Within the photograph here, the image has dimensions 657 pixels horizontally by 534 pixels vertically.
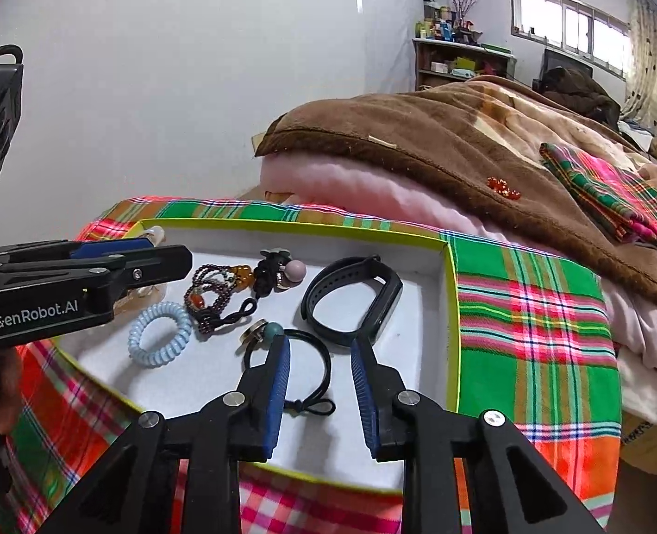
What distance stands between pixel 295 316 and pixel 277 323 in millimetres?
18

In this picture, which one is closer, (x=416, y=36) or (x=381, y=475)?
(x=381, y=475)

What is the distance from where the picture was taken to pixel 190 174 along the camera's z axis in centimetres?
88.9

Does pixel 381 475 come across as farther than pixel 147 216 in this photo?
No

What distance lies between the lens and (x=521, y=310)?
6.65 inches

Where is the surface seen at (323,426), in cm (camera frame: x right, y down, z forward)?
(-0.2, 8.2, 13.1)

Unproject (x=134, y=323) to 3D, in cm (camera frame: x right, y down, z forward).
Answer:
(-14.7, 4.2, 17.8)

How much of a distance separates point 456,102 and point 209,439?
0.665m

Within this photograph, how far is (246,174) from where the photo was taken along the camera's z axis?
1.083m

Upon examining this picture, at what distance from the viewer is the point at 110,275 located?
0.276 feet

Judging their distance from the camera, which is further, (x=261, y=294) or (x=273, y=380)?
(x=261, y=294)

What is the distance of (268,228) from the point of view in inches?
8.19

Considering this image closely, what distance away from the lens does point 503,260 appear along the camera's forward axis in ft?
0.662

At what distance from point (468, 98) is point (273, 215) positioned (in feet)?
1.865

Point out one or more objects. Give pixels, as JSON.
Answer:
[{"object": "black hair tie", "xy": [290, 370]}]

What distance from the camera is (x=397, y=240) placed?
0.185 m

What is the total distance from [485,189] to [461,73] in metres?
1.898

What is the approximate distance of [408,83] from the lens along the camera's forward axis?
168.8 centimetres
